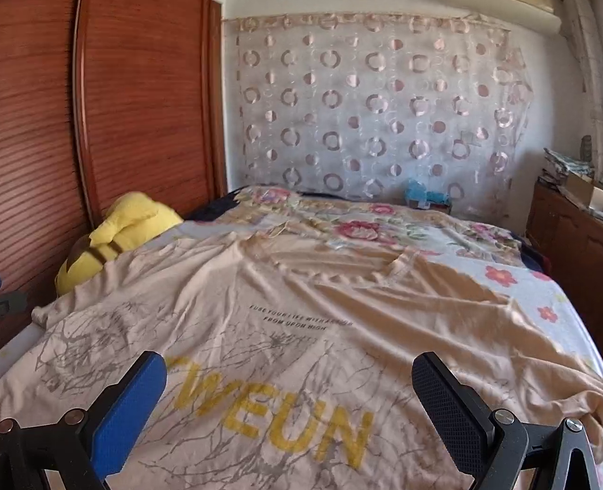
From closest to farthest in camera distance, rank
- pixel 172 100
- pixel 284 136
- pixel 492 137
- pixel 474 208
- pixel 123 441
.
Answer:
pixel 123 441 → pixel 172 100 → pixel 492 137 → pixel 474 208 → pixel 284 136

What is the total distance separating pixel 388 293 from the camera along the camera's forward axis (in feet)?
1.029

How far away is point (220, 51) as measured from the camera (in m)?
1.875

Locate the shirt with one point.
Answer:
[315, 329]

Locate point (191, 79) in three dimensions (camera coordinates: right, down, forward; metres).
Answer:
(-0.484, -0.762, 1.110)

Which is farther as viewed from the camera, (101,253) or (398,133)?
(398,133)

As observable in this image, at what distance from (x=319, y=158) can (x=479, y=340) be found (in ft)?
6.576

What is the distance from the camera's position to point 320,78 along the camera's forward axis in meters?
1.846

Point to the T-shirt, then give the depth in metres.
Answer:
(292, 352), 0.239 metres

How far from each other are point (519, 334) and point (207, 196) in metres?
1.403

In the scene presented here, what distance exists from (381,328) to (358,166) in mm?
1900

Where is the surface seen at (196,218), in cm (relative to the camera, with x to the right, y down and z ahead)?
(-42.4, -11.4, 113.7)

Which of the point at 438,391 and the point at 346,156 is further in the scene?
the point at 346,156

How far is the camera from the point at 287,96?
1984 mm

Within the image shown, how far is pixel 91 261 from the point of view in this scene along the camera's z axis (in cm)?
53.9

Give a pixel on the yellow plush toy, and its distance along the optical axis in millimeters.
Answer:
[122,234], 626 millimeters

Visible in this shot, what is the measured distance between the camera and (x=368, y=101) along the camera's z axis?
5.940ft

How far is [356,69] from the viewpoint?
1743 mm

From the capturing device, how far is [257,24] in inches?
70.34

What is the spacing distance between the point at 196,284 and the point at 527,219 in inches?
88.13
